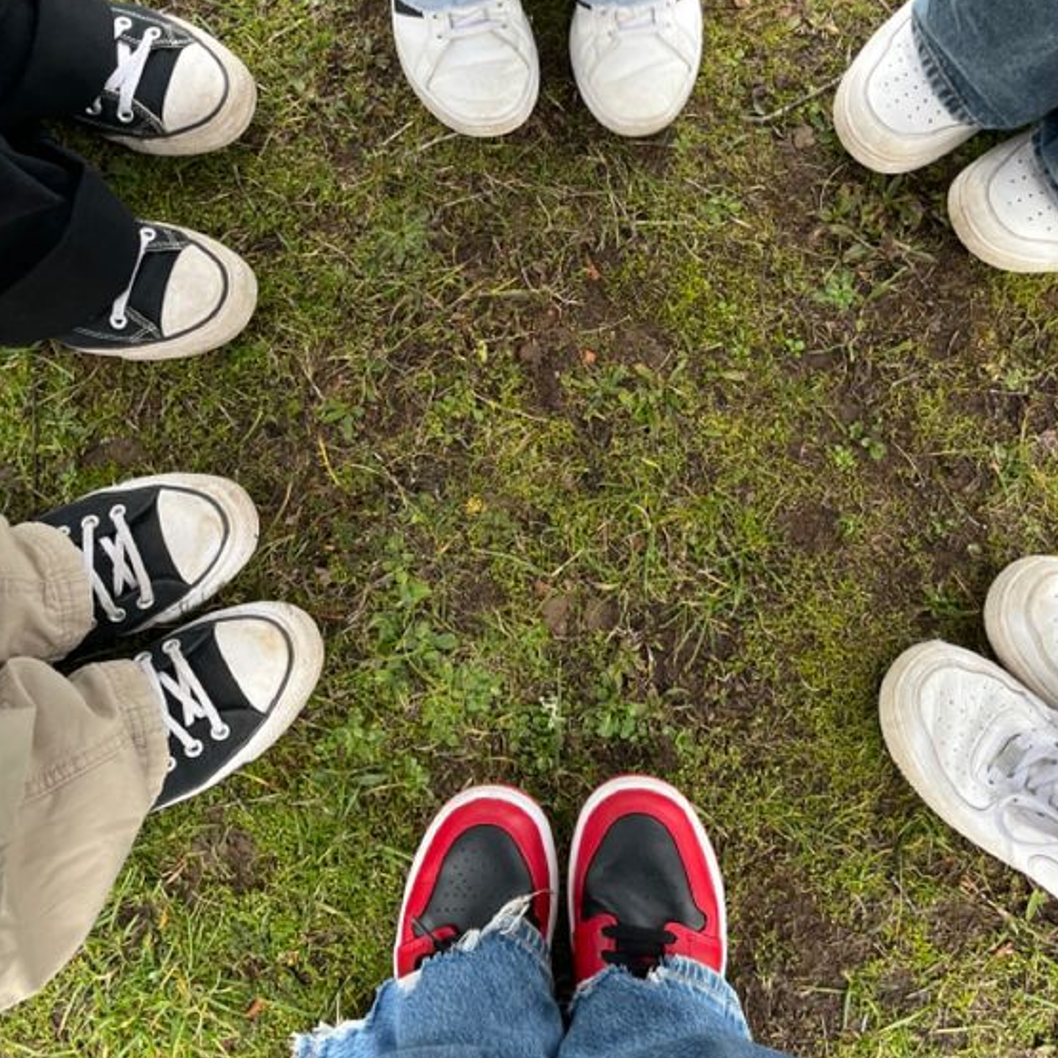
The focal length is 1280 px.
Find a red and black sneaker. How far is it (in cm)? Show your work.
Pixel: (644, 881)
Edge pixels: (630, 775), (651, 971)
Span in pixels = √((651 − 630)² + (971 − 775)²) = 197 px
Physical span ≈ 13.1 cm
Depth = focal length × physical span / span in pixels = 1280 × 13.1 / 197 = 85.1 cm
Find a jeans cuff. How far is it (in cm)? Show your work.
Pixel: (684, 982)
Edge pixels: (590, 975), (739, 999)
Span in pixels = √((739 − 590)² + (999 − 975)²) = 151 px
Physical span ≈ 9.5 cm
Depth = focal length × physical span / span in pixels = 1280 × 9.5 / 151 = 80.5 cm
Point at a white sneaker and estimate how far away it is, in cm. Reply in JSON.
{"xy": [1007, 765], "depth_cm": 85.1}
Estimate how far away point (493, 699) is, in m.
0.90
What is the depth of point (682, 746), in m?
0.89
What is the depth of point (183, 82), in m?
0.90
